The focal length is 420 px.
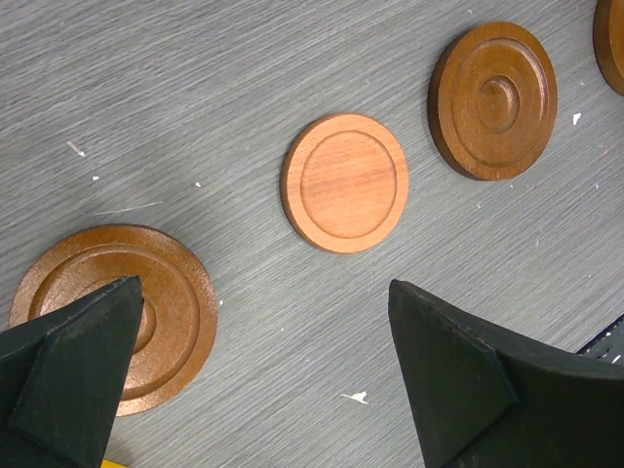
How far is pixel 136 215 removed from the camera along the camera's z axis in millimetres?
229

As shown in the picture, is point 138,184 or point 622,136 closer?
point 138,184

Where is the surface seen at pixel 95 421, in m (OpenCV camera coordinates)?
(-0.057, 0.050, 0.105)

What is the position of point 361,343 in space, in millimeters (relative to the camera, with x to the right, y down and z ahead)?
(34, 78, 302)

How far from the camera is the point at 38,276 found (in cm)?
20.5

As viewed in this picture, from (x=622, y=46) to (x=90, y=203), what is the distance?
0.408 meters

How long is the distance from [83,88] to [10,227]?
0.082 meters

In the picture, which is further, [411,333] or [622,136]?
[622,136]

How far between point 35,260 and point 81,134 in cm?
7.2

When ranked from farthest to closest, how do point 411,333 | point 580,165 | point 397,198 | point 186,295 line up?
point 580,165, point 397,198, point 186,295, point 411,333

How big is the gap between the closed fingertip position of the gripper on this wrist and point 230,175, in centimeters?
11.8

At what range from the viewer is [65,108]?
208 mm

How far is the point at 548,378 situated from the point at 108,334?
0.346 feet

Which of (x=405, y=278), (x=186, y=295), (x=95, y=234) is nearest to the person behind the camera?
(x=95, y=234)

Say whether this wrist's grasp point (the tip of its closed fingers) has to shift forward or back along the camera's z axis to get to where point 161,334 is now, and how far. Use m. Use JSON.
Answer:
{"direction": "forward", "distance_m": 0.087}

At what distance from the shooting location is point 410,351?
0.129 m

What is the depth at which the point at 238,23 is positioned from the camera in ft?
0.786

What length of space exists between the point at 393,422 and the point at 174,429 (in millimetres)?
164

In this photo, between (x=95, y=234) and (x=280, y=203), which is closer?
(x=95, y=234)

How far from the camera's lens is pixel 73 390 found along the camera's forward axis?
0.093 meters

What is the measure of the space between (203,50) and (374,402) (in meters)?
0.264

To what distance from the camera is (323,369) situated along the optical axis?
29.2cm

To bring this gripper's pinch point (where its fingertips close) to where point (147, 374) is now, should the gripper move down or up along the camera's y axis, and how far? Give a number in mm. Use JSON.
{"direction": "down", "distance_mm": 63}

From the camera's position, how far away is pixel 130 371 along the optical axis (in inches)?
9.08

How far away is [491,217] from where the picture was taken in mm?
336

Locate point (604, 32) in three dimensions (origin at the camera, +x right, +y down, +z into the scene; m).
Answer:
(0.224, -0.156, 0.348)

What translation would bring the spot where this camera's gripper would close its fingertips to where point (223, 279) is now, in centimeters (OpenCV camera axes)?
(-3.7, 0.9, 10.7)
